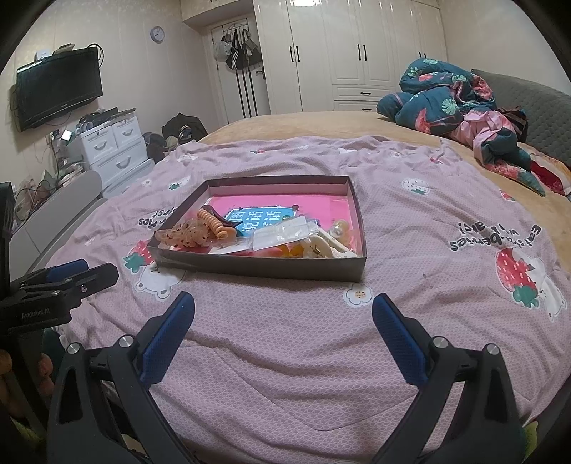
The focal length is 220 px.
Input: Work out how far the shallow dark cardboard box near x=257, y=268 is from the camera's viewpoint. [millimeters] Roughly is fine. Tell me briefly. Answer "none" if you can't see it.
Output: 258mm.
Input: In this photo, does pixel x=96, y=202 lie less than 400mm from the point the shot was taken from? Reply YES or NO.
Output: NO
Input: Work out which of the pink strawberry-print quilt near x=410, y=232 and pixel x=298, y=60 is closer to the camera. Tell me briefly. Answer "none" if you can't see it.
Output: The pink strawberry-print quilt near x=410, y=232 is in front.
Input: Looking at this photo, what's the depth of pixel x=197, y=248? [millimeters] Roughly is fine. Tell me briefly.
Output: Estimated at 314mm.
